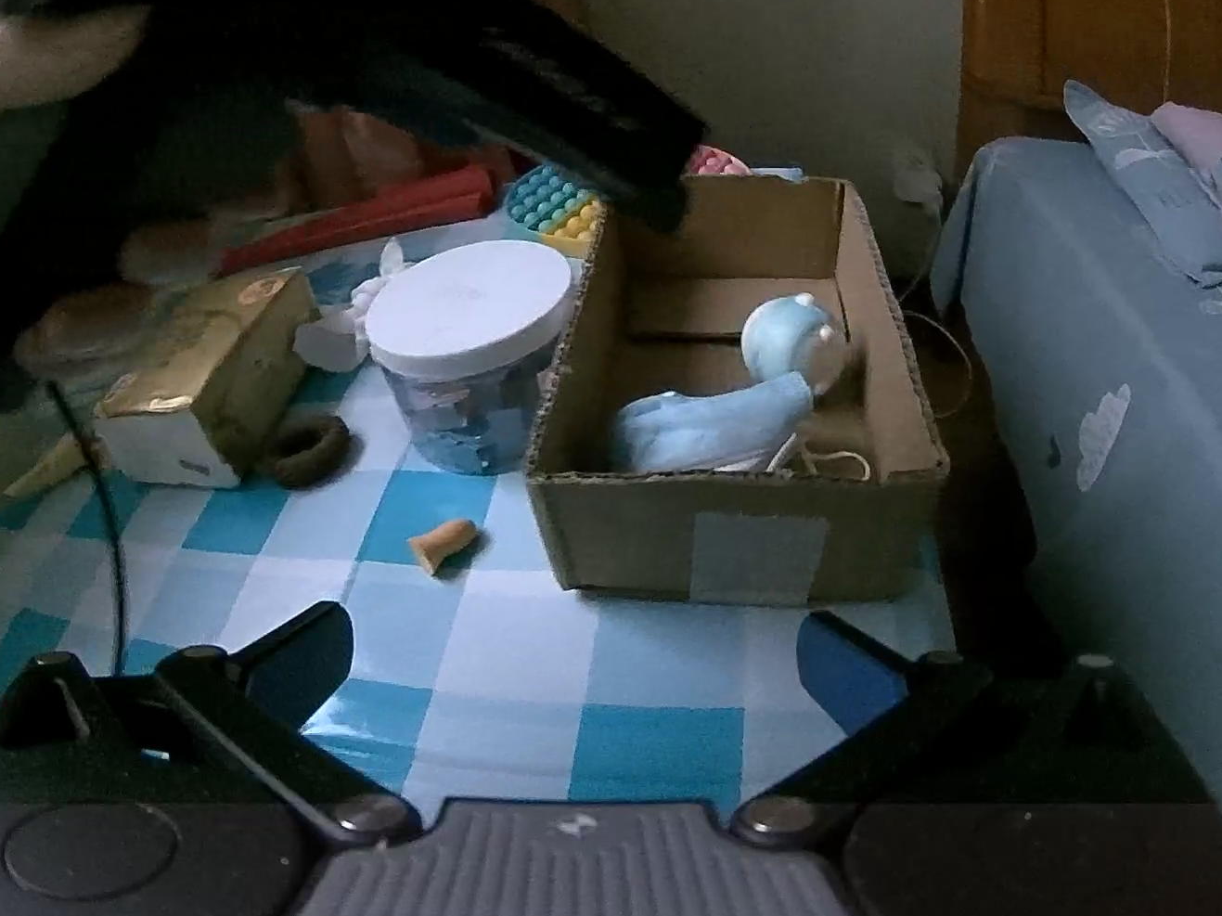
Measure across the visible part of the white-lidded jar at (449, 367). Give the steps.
Physical span ~ 11.0 cm
Endpoints: (422, 454), (490, 241)
Span in pixels = sqrt((490 - 422)**2 + (454 - 241)**2) = 224 px
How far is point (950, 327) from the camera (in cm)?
103.8
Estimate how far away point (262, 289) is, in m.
0.371
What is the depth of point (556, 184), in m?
0.530
